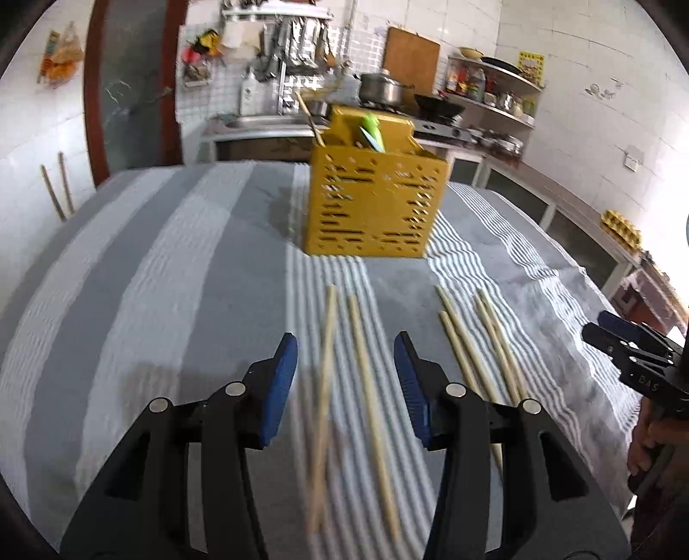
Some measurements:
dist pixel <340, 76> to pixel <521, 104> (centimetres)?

131.5 centimetres

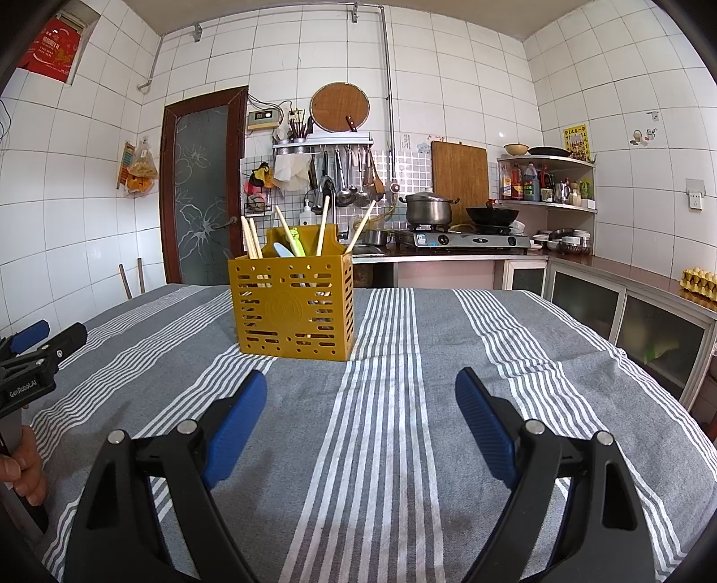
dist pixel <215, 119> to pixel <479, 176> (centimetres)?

183.2 centimetres

